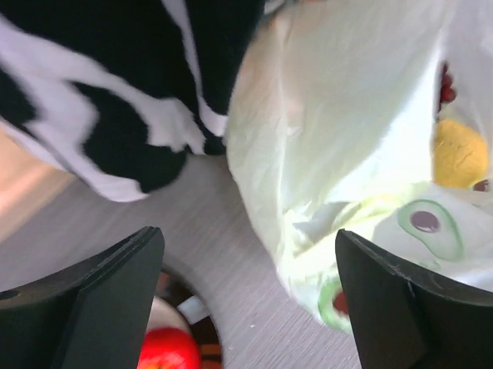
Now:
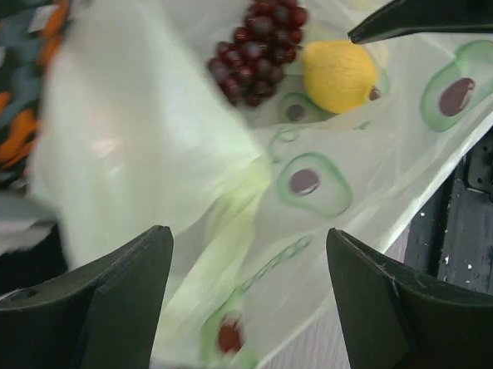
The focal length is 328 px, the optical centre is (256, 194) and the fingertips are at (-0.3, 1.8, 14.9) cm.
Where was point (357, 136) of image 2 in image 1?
[475, 211]
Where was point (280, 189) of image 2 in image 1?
[402, 217]
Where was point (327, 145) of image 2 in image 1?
[450, 205]
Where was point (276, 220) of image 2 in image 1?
[393, 239]
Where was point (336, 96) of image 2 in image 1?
[448, 172]
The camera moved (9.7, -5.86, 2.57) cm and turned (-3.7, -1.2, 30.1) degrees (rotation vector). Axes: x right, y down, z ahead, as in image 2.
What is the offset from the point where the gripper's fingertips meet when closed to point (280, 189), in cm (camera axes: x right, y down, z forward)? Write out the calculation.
Match in image 1: (402, 217)
Lens distortion: small
With the camera's turn undone = (402, 217) rotated by (3.7, 1.2, -30.1) degrees = (397, 118)
Disparity in x = 397 - 280 = 117 px
Pixels from centre = 397 - 256 = 141 px
Depth = (focal length · move right - pixels from centre · move ahead) / disparity = (328 · 9.7 - 141 · 2.57) / 117 = (3181.6 - 362.37) / 117 = 2819.23 / 117 = 24.1 cm
Right of the camera = (x - centre x) · depth / focal length = (280 - 256) · 24.1 / 328 = 1.8 cm
Down from the camera = (y - centre y) · depth / focal length = (189 - 194) · 24.1 / 328 = -0.4 cm
Offset = (right, down, depth) - fingertips = (1.8, -0.4, 24.1) - (-0.3, 1.8, 14.9) = (2.1, -2.2, 9.2) cm
Between the fingers? no
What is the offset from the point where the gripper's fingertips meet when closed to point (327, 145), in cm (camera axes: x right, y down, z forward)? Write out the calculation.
Match in image 1: (450, 205)
Lens distortion: small
With the camera's turn undone = (450, 205) rotated by (3.7, 1.2, -30.1) degrees = (434, 82)
Disparity in x = 434 - 327 = 107 px
Pixels from centre = 434 - 256 = 178 px
Depth = (focal length · move right - pixels from centre · move ahead) / disparity = (328 · 9.7 - 178 · 2.57) / 107 = (3181.6 - 457.46) / 107 = 2724.14 / 107 = 25.5 cm
Right of the camera = (x - centre x) · depth / focal length = (327 - 256) · 25.5 / 328 = 5.5 cm
Down from the camera = (y - centre y) · depth / focal length = (145 - 194) · 25.5 / 328 = -3.8 cm
Offset = (right, down, depth) - fingertips = (5.5, -3.8, 25.5) - (-0.3, 1.8, 14.9) = (5.8, -5.6, 10.6) cm
Between the fingers? no
